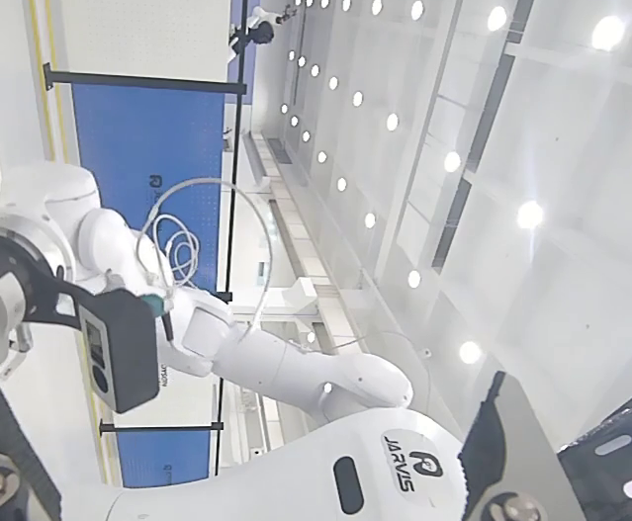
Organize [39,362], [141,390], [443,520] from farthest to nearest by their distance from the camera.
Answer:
[39,362], [443,520], [141,390]

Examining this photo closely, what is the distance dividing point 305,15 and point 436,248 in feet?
15.460

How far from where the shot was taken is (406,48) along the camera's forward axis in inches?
285.14

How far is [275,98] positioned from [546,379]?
6307 mm

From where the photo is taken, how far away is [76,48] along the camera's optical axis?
276.7 centimetres

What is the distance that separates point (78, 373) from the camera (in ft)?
10.844

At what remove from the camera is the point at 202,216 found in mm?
3343

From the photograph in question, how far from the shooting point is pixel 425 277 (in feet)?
21.863

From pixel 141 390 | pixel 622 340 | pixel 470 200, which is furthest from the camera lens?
pixel 470 200

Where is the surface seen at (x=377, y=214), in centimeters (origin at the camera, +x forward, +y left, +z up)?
(755.5, -90.8, 67.5)

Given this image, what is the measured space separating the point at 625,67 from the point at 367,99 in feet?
12.703

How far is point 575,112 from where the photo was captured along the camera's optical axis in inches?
204.05

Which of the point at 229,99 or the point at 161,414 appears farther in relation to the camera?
the point at 161,414

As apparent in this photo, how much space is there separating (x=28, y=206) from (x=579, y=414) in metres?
5.406

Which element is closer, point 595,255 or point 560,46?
point 595,255

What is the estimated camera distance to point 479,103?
19.982 feet

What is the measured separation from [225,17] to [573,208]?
12.803 feet

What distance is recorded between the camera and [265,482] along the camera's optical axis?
1.555 feet

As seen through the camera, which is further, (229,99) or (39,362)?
(229,99)

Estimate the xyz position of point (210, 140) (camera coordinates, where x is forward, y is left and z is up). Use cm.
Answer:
(313.8, 67.6, 75.6)

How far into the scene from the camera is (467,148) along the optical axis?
20.432 feet

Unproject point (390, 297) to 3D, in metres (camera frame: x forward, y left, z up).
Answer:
(7.212, -1.092, -0.549)

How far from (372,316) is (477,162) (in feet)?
8.119
